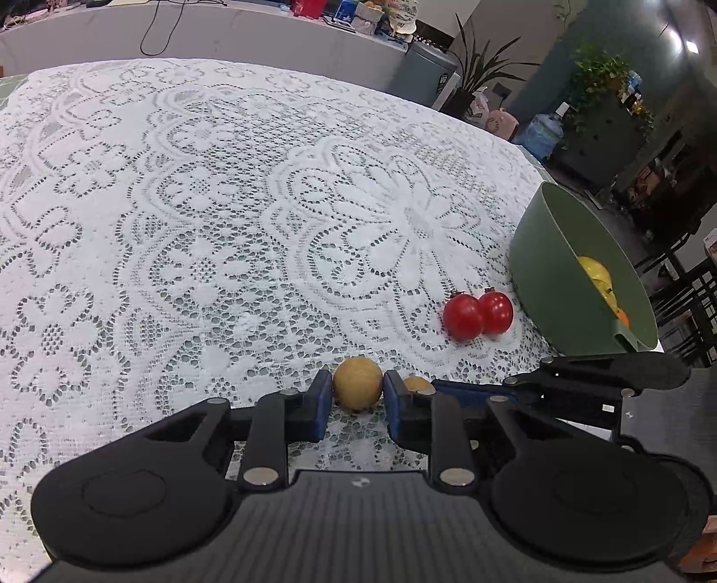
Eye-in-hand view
Operator: Estimate depth: the green bowl at [551, 269]. (in cm)
Robot: About 23.3 cm.
Operator: Along the viewing direction, how far away is the spot at [435, 97] (cm)?
Robot: About 144.4 cm.
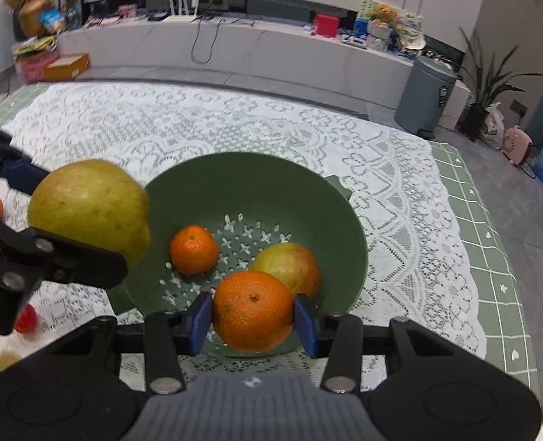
Operator: Estimate depth: the large orange at [252, 311]. (in cm)
Robot: About 13.7 cm.
Operator: Along the viewing direction, how far away is the spot at [187, 278] (cm)?
Robot: About 28.1 cm.
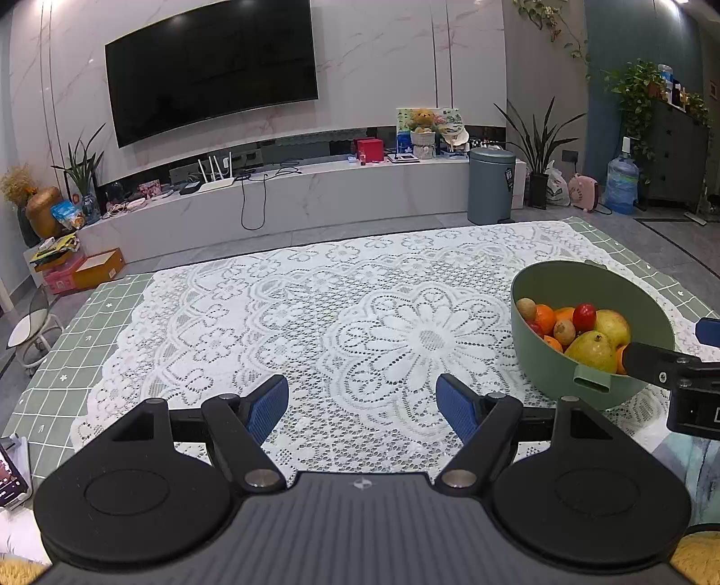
Operator: Estimate depth: the spot at [553, 174]. (in cm)
Robot: About 189.0 cm.
Operator: Along the viewing direction, how far away is the tabletop at [90, 315] (cm)?
Robot: About 49.3 cm.
